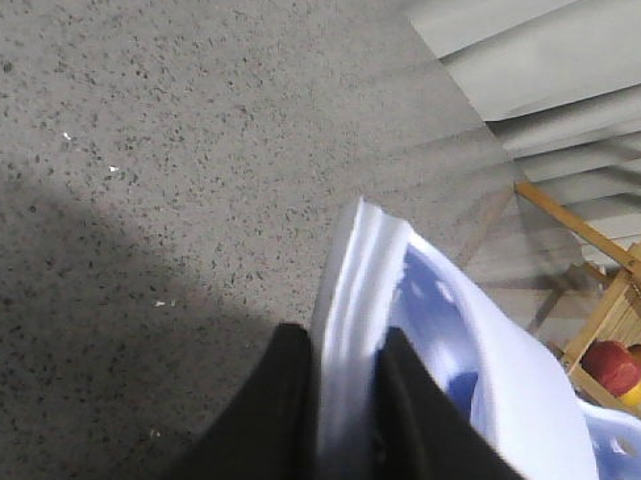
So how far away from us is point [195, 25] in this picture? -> roughly 34.3 centimeters
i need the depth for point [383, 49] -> roughly 58.2 centimeters
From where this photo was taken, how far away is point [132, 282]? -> roughly 27.4 centimeters
